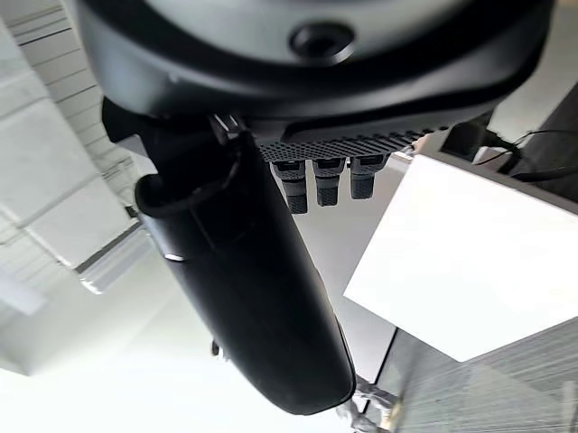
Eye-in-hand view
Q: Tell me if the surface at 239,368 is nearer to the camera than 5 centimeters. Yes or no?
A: No
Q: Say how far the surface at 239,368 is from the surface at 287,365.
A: ~1.3 centimeters
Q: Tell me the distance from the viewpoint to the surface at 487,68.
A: ~4.8 centimeters
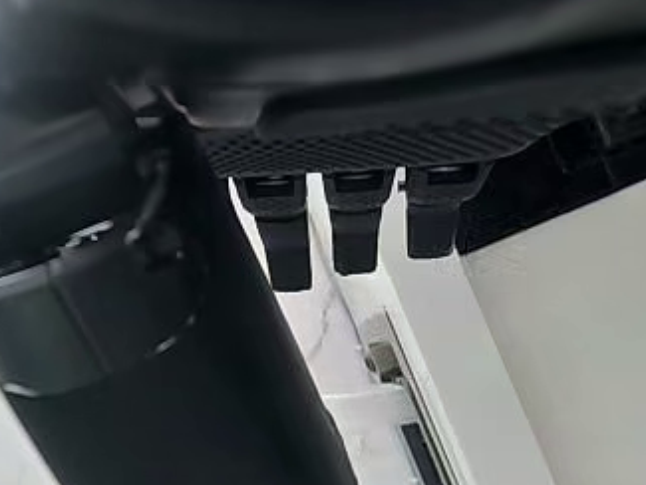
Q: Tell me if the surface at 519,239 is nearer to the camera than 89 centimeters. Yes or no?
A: Yes
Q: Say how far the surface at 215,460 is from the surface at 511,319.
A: ~31.7 centimeters
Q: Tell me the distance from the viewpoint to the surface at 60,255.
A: ~5.4 centimeters
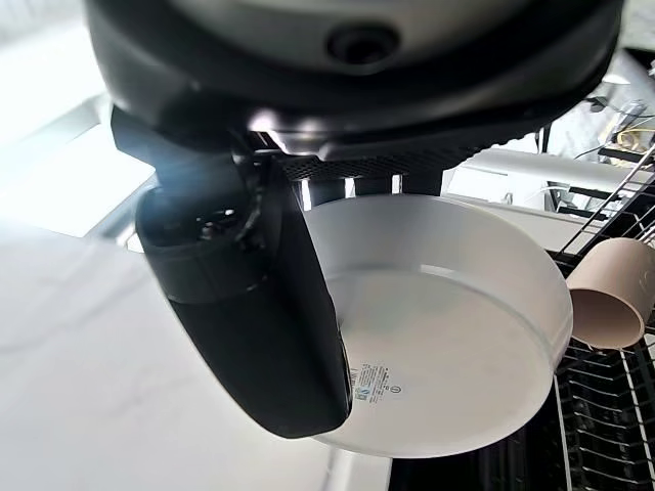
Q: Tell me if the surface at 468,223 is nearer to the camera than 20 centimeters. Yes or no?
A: Yes
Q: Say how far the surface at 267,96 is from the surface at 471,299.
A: ~8.1 centimeters
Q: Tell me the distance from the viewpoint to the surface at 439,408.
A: ~13.2 centimeters
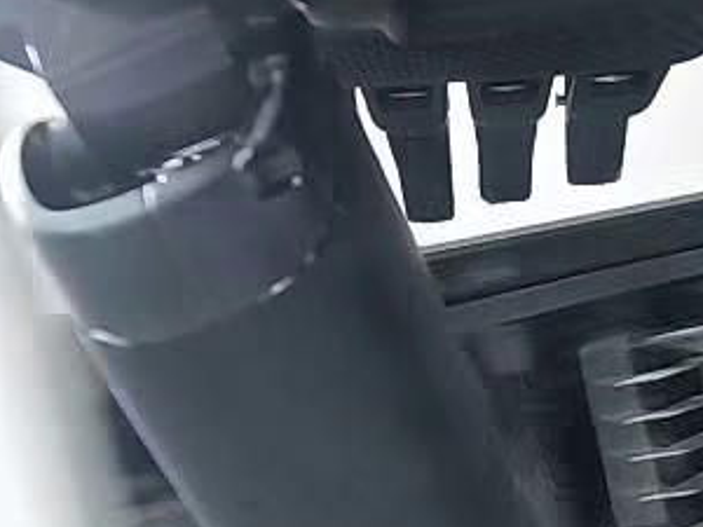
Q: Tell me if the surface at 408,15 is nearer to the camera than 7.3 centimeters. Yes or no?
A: Yes
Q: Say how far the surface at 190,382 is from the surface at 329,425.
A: ~1.4 centimeters
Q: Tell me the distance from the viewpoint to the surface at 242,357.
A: ~6.9 centimeters
